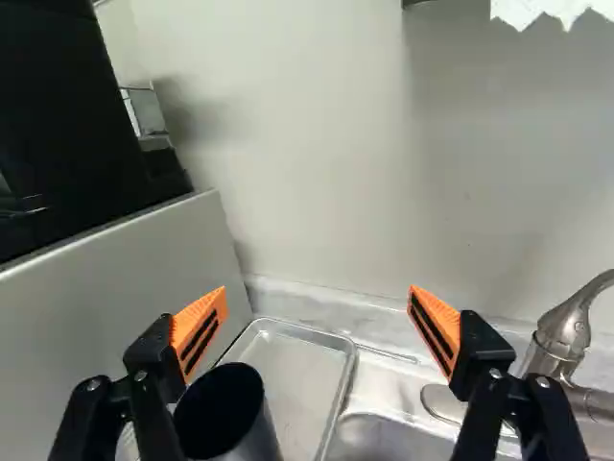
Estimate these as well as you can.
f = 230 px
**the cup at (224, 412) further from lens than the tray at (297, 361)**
no

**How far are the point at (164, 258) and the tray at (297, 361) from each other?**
30cm

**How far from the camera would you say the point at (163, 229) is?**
30cm

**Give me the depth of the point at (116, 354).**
27cm

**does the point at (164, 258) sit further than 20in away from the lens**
no

